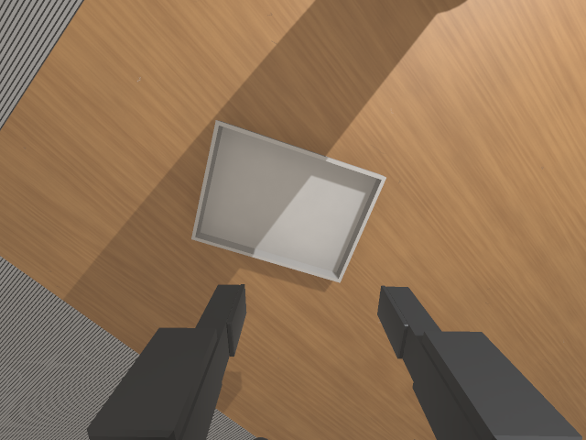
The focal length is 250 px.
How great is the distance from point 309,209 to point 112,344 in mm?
1467

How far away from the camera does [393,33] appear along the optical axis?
199mm

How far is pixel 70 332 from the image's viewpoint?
47.49 inches

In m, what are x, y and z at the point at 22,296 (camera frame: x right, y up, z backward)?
(-1.233, -0.349, -1.145)

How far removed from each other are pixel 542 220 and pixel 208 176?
32.2 cm

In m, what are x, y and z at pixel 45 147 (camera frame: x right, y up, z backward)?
(-0.228, 0.067, -0.231)

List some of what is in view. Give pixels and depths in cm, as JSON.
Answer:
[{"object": "tray", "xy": [283, 203], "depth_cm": 24.1}]

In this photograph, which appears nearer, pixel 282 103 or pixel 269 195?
pixel 282 103

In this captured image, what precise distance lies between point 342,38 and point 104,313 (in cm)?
37.1

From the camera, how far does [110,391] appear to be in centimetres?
132.8

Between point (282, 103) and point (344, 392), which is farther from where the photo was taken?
point (344, 392)

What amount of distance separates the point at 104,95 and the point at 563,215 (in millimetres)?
438

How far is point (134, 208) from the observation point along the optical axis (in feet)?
0.815

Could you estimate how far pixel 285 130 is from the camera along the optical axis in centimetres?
22.3

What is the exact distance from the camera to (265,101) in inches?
8.50

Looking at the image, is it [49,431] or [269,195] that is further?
[49,431]

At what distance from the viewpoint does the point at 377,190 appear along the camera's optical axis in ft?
0.731

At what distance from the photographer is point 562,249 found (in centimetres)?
25.5
